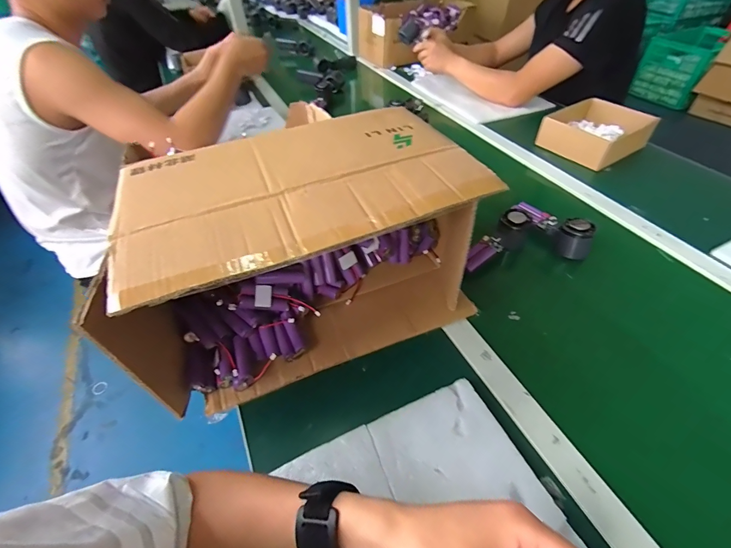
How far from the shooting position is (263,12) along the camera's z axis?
1955mm

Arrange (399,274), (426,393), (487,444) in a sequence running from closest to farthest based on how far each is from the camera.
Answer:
1. (487,444)
2. (426,393)
3. (399,274)

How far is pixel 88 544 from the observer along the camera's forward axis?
0.22 metres

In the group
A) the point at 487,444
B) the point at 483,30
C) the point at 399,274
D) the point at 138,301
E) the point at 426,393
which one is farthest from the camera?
the point at 483,30

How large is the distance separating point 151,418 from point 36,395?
794 millimetres

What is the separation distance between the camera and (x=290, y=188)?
39.7 cm

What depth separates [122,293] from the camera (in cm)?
30.7

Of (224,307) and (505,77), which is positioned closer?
(224,307)

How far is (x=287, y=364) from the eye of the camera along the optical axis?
1.585ft

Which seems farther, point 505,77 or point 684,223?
point 505,77

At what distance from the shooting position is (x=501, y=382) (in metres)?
0.46

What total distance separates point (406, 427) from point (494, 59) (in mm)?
1347

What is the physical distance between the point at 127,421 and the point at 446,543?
4.327 ft

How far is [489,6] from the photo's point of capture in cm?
178.0

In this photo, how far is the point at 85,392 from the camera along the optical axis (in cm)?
123.7

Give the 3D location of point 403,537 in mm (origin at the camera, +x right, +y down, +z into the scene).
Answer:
(24, 166, 222)

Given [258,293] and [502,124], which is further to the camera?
[502,124]

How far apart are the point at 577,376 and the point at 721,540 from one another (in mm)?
223

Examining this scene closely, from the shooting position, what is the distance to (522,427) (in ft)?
1.38

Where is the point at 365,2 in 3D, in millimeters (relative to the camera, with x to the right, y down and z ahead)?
(1, -1029, 1356)

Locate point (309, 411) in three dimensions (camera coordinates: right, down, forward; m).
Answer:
(-0.070, 0.174, 0.444)

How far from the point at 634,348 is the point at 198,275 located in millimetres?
599

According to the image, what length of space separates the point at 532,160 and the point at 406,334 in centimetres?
67.4
